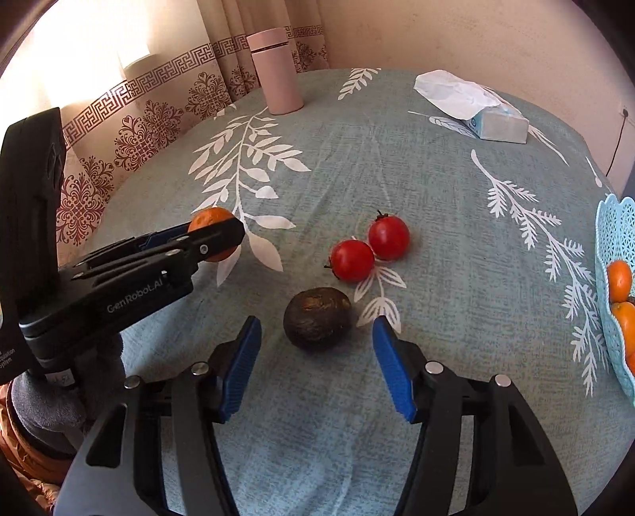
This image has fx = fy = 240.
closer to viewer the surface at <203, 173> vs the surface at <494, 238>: surface at <494, 238>
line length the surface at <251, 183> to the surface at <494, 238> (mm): 241
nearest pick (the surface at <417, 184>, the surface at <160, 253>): surface at <160, 253>
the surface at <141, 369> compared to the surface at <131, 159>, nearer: surface at <141, 369>
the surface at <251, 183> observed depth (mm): 249
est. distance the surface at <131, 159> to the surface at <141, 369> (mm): 415
